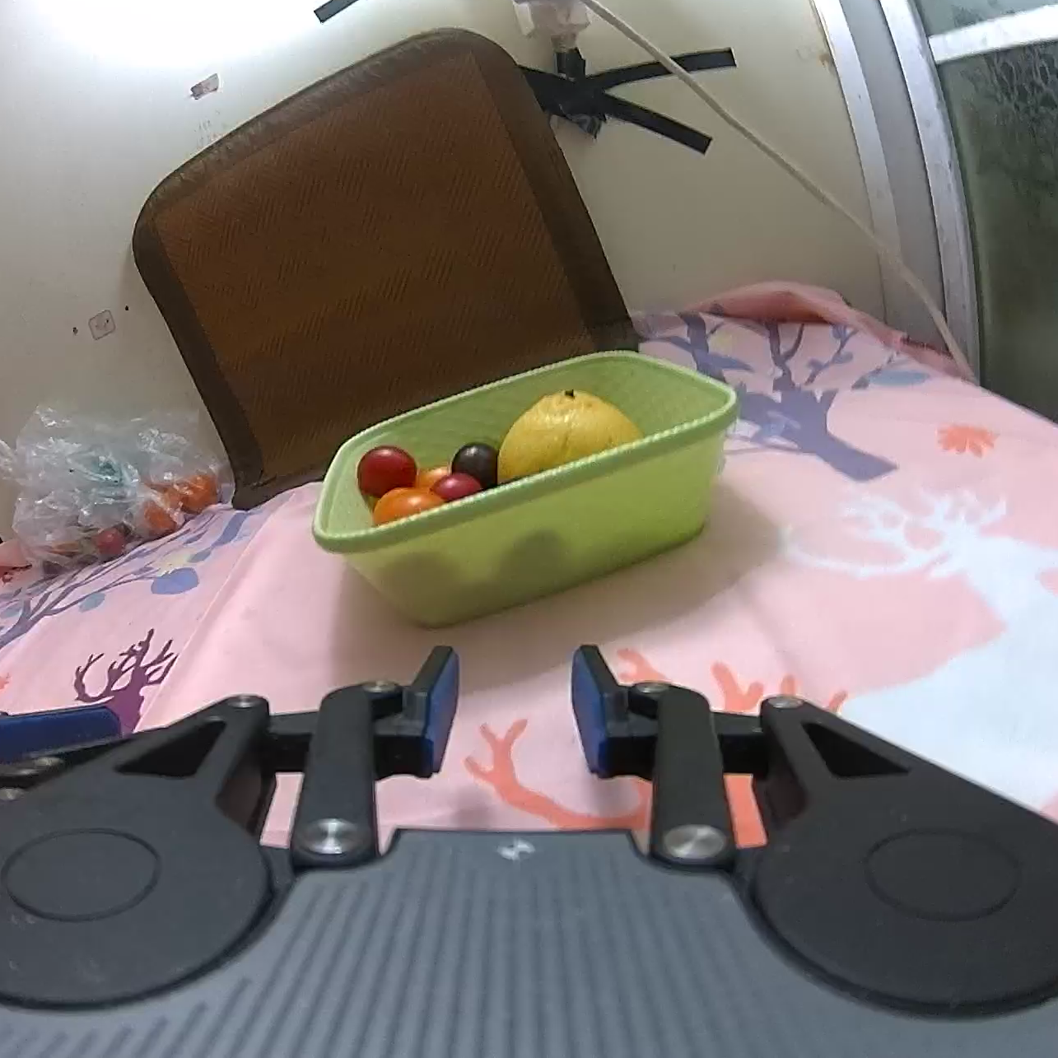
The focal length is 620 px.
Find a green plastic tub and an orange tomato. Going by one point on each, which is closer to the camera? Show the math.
Green plastic tub: pixel (537, 535), depth ≈ 21.3 cm
Orange tomato: pixel (404, 495), depth ≈ 26.3 cm
Compare the depths: 21.3 < 26.3
Closer: green plastic tub
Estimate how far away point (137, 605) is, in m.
0.354
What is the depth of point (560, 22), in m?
0.364
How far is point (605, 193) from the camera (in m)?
0.457
